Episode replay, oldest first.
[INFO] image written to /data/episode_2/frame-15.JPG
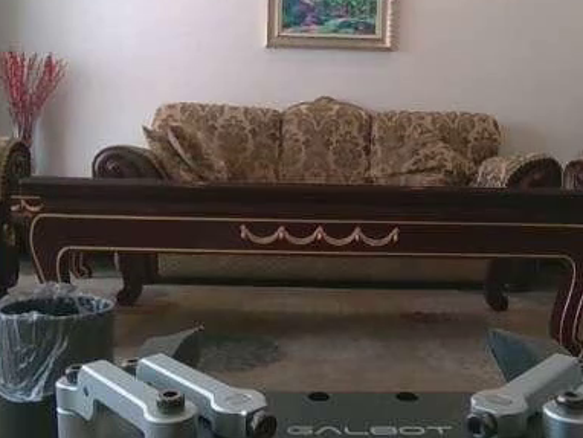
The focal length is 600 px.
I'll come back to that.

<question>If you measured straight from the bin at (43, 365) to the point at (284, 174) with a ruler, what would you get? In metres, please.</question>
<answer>2.29 m.</answer>
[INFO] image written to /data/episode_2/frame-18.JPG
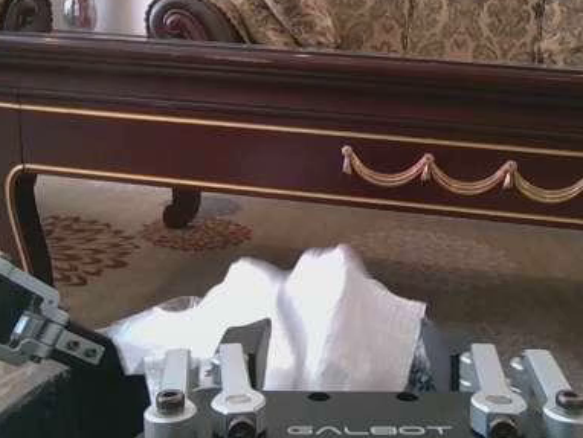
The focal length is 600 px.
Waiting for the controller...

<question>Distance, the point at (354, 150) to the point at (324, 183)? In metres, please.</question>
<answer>0.07 m.</answer>
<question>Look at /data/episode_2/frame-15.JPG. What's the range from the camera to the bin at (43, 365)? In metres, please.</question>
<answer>1.10 m.</answer>
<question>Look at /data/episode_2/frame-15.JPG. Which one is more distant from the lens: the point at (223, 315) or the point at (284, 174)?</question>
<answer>The point at (284, 174).</answer>
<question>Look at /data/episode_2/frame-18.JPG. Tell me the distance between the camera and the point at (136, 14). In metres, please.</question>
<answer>2.95 m.</answer>
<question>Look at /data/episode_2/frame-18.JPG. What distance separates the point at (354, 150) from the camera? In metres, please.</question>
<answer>0.82 m.</answer>
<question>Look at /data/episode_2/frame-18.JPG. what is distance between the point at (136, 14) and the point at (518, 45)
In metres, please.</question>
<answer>1.80 m.</answer>
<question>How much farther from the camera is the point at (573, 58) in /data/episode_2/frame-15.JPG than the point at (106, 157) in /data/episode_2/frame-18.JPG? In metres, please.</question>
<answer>2.78 m.</answer>
